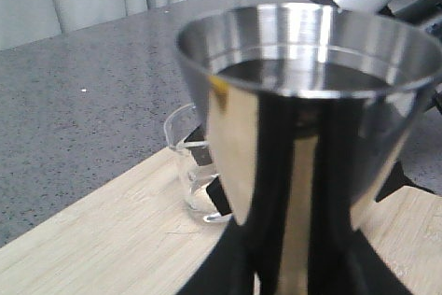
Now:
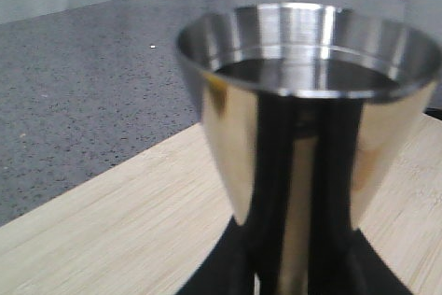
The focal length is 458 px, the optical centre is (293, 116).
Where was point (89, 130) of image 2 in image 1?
[12, 188]
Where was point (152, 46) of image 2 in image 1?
[83, 90]
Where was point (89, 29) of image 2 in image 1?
[21, 72]
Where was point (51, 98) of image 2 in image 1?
out of view
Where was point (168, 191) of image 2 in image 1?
[75, 256]
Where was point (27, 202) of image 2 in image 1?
out of view
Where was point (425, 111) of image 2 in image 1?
hidden
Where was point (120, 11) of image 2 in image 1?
[55, 50]
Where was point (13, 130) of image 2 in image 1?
out of view
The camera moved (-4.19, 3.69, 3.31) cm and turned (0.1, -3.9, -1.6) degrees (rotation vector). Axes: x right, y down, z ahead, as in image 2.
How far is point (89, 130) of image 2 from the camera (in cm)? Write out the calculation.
Same point in image 1: (12, 188)
Lens distortion: small
Without the rotation = (12, 188) rotated by (-0.1, 3.9, 1.6) degrees = (51, 179)
Disparity in y = 179 - 130 = 49 px
Pixels from centre = 179 - 116 = 63 px
Depth = (focal length · move down - pixels from centre · move ahead) / disparity = (458 · 3.69 - 63 · 3.31) / 49 = (1690.02 - 208.53) / 49 = 1481.49 / 49 = 30.2 cm
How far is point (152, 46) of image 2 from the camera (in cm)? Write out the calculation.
Same point in image 1: (83, 90)
Lens distortion: small
Without the rotation = (83, 90) rotated by (-0.1, 3.9, 1.6) degrees = (120, 86)
Disparity in y = 86 - 46 = 40 px
Pixels from centre = 86 - 116 = -30 px
Depth = (focal length · move down - pixels from centre · move ahead) / disparity = (458 · 3.69 - (-30) · 3.31) / 40 = (1690.02 - (-99.3)) / 40 = 1789.32 / 40 = 44.7 cm
